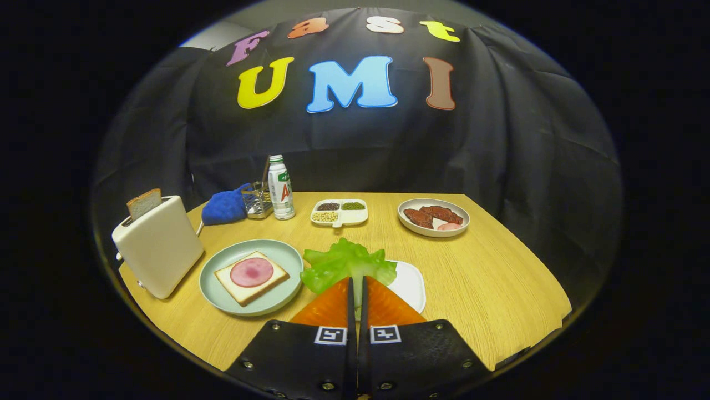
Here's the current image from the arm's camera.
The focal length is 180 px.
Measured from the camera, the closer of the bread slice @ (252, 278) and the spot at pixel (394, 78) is the bread slice @ (252, 278).
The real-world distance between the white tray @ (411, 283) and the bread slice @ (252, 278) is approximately 0.27 m.
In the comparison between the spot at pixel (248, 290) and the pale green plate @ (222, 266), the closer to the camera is the spot at pixel (248, 290).
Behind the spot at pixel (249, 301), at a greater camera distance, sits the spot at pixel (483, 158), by 0.47 m.
